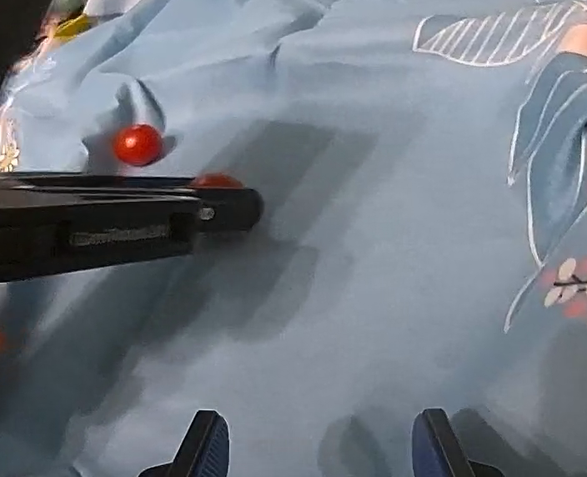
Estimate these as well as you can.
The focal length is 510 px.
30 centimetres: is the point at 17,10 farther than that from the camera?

Nope

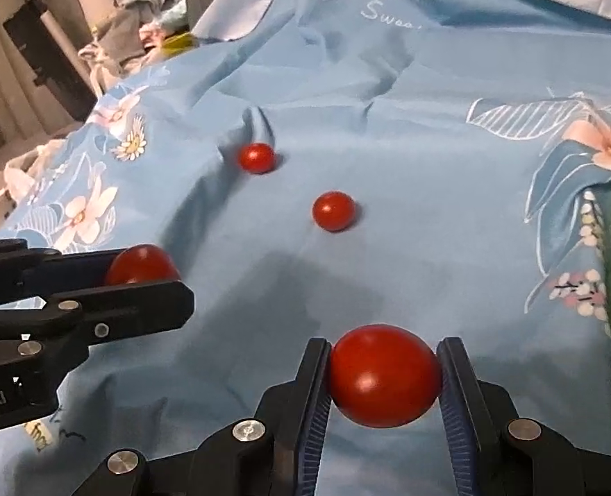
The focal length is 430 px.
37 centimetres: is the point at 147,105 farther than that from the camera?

Yep

